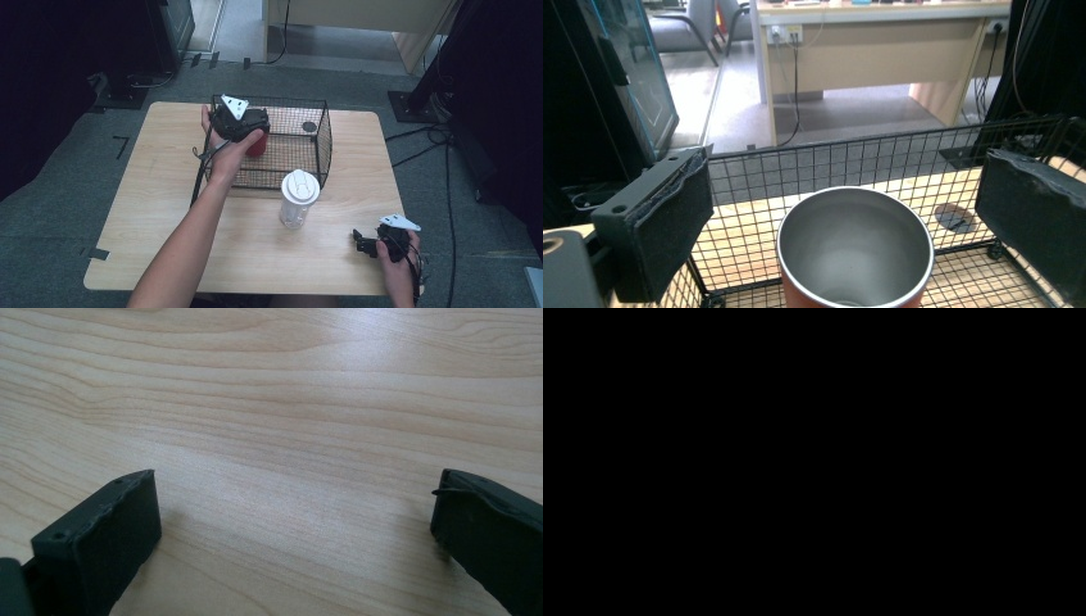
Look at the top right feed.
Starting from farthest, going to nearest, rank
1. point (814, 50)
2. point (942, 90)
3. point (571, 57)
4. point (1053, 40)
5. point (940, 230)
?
point (942, 90) → point (814, 50) → point (1053, 40) → point (571, 57) → point (940, 230)

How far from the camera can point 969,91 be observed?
6.467 feet

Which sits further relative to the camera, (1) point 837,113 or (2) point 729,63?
(2) point 729,63

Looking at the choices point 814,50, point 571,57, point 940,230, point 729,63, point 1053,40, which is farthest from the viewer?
point 729,63

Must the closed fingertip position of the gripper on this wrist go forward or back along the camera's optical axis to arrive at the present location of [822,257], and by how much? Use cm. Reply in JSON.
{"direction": "forward", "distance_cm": 8.6}

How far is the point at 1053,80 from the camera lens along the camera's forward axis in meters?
1.104

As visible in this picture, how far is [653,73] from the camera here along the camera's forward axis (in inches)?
59.43

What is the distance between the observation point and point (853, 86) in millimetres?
1573

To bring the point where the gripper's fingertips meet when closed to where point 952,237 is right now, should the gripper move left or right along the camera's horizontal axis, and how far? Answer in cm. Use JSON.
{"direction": "right", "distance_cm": 15.2}

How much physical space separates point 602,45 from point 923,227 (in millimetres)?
1286

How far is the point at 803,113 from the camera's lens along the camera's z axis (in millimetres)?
2067

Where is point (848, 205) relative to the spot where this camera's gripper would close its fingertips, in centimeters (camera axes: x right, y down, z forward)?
(1.4, 2.8, 7.9)

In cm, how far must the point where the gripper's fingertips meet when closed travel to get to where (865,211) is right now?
8.8

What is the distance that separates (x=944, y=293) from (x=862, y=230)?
14.3 centimetres

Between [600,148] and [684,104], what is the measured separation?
1.215 metres

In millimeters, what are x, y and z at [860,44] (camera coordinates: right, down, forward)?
(235, -570, 1441)

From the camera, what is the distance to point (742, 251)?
313 mm

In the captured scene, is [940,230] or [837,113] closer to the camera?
[940,230]

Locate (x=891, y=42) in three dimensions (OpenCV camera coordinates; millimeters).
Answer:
(410, -597, 1471)

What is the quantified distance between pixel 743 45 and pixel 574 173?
2.752 meters

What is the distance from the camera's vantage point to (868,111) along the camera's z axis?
81.69 inches

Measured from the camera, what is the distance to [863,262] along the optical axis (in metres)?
0.201

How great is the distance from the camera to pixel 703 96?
2.351 meters

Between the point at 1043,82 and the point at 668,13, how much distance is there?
3.090 metres

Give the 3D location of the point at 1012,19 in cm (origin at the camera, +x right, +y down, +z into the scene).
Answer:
(78.9, -54.1, 110.0)

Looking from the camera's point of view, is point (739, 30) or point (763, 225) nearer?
point (763, 225)

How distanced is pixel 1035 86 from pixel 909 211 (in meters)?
1.306
